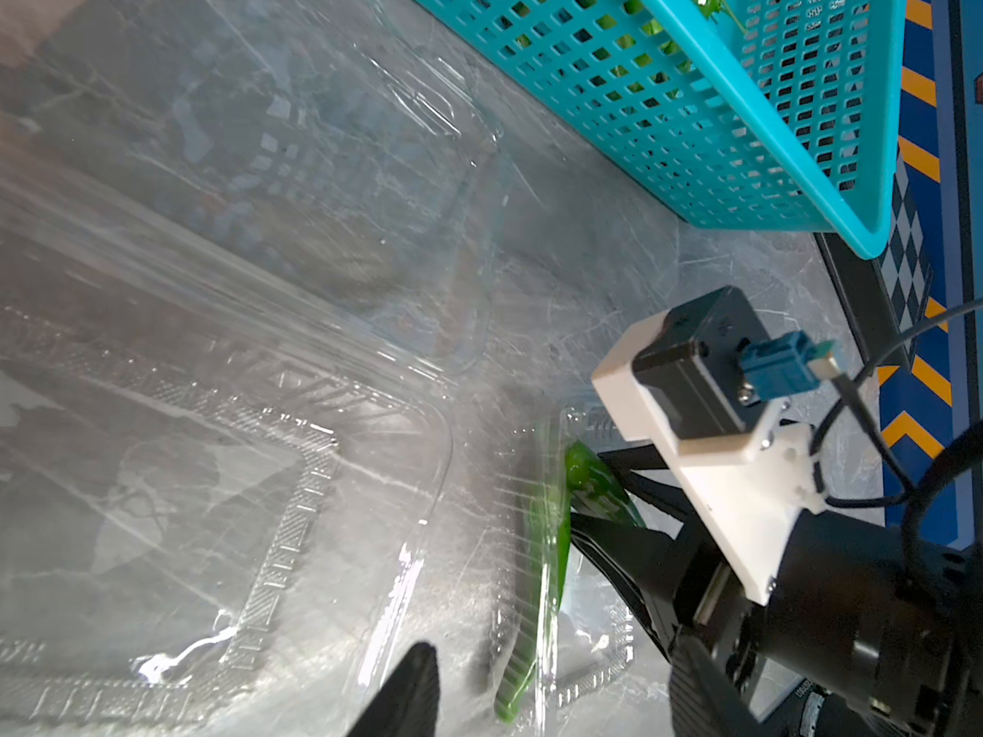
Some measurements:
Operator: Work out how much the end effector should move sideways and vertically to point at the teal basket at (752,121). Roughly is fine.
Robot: 3 inches to the right / 4 inches up
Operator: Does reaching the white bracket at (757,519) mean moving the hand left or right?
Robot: right
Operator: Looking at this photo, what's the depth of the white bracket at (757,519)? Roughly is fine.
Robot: 6 inches
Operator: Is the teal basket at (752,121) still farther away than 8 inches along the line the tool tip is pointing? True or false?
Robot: false
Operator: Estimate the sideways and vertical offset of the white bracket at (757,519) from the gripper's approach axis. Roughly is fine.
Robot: 3 inches to the right / 1 inch down
